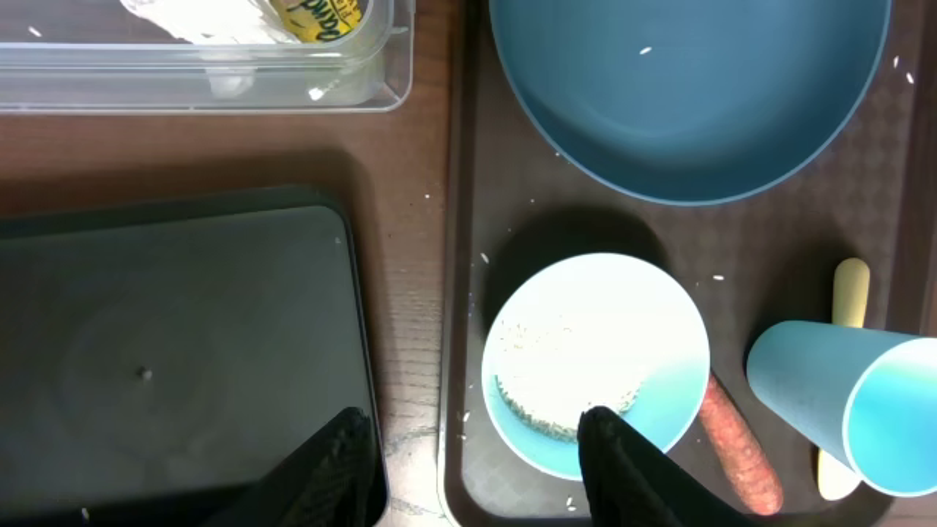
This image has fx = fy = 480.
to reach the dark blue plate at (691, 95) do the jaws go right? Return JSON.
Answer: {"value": true}
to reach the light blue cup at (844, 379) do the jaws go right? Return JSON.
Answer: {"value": true}
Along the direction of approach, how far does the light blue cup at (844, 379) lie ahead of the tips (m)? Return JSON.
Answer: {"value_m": 0.102}
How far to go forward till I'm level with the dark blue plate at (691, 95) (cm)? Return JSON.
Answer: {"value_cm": 22.1}
